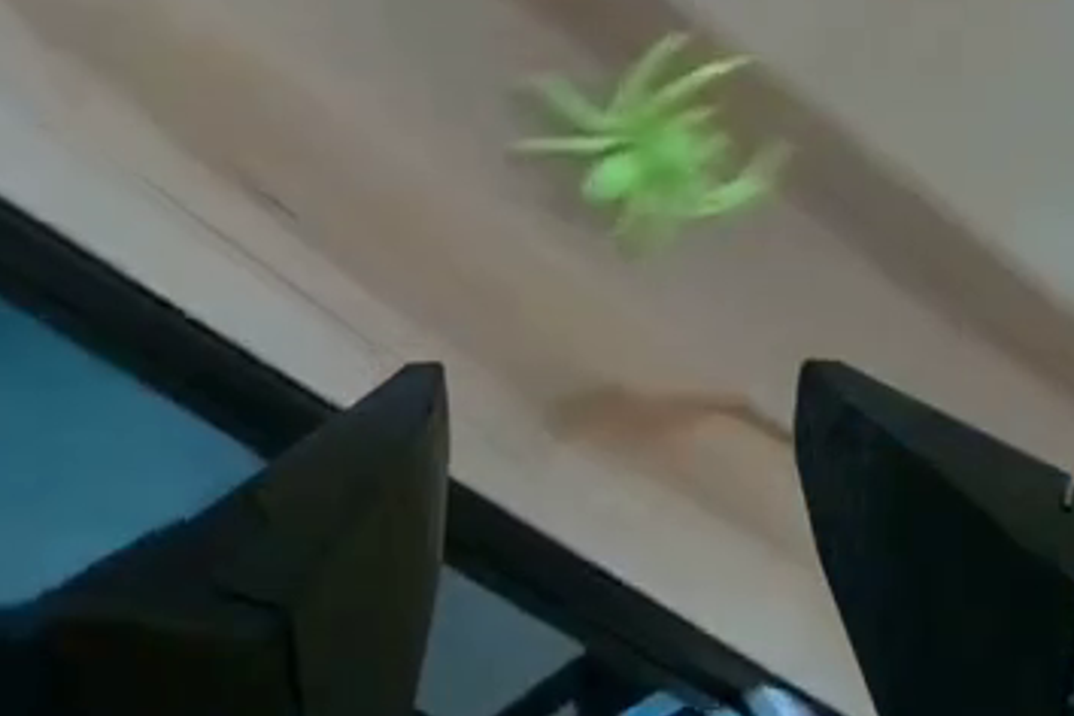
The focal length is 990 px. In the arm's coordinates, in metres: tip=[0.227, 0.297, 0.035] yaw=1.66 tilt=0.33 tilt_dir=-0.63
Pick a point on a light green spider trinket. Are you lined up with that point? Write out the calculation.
Light green spider trinket: pixel (653, 147)
Going straight down, the gripper lands at: (685, 203)
Offset right in the picture ≈ -0.005 m
Offset up in the picture ≈ 0.009 m
Picture right, in the arm's axes = (cos(yaw), sin(yaw)) = (cos(1.66), sin(1.66)) = (-0.089, 0.996)
Picture up, in the arm's axes = (-sin(yaw), cos(yaw)) = (-0.996, -0.089)
Move = offset right * picture right + offset up * picture up = -0.005 * (-0.089, 0.996) + 0.009 * (-0.996, -0.089) = (-0.009, -0.006) m
New position = tip + move = (0.227, 0.297) + (-0.009, -0.006) = (0.218, 0.291) m
Length of the move = sqrt((-0.009)^2 + (-0.006)^2) = 0.011 m
Lined up (within 0.02 m)? 0.011 < 0.02, so yes
